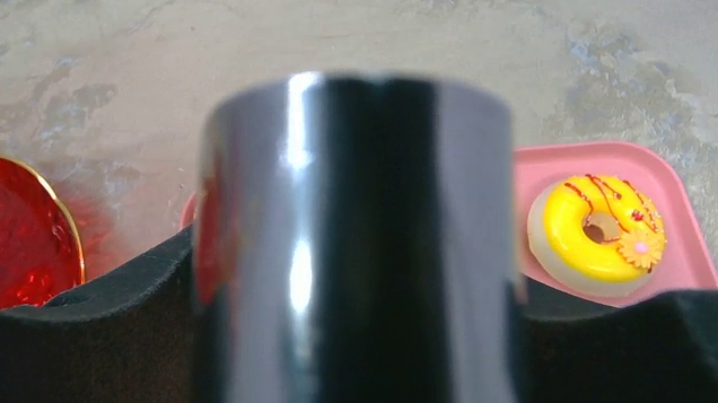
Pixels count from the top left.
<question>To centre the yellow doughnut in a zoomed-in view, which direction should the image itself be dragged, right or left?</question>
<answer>Left.</answer>
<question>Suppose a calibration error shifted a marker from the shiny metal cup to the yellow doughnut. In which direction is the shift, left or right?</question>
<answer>Right.</answer>
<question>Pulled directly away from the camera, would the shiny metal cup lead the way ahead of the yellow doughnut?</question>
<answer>No.</answer>
